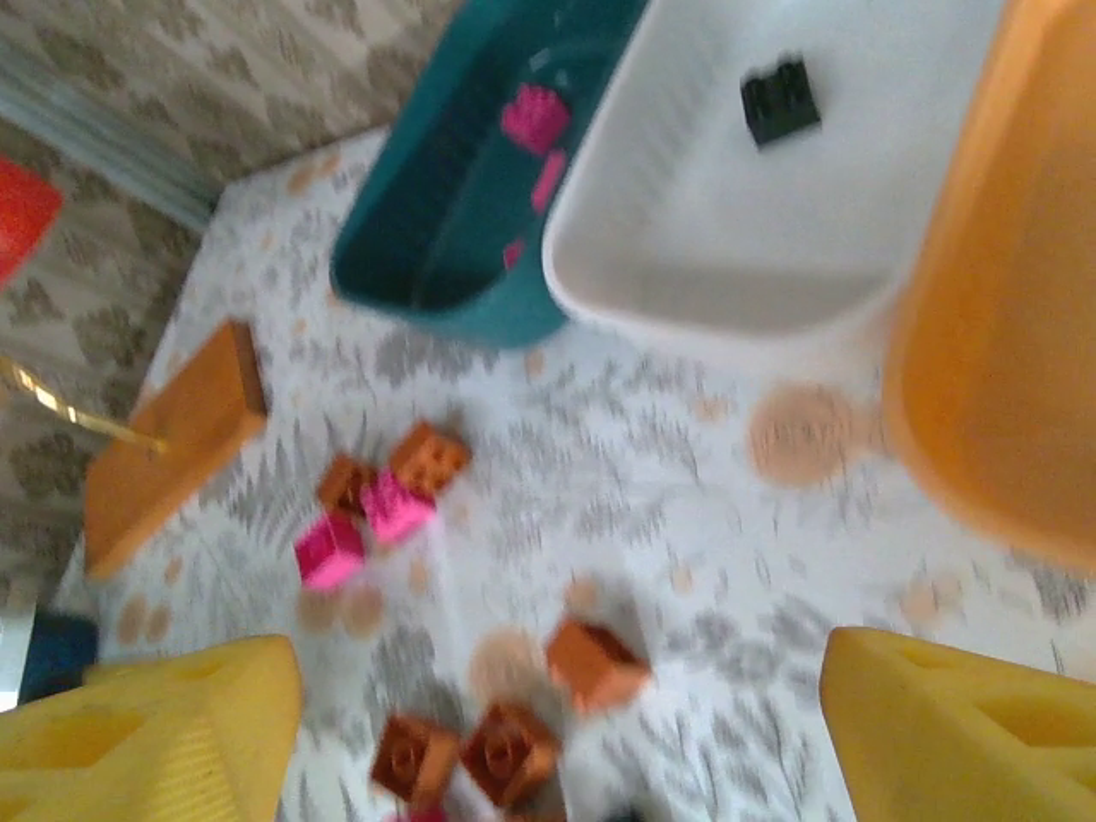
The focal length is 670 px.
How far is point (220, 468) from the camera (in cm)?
51.4
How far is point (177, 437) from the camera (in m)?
0.535
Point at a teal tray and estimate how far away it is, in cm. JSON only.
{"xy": [439, 209], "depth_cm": 45.2}
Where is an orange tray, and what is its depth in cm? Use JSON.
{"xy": [990, 369], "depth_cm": 24.1}
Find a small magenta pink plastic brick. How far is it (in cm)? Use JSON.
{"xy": [333, 548], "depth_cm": 38.5}
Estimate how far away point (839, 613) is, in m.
0.245
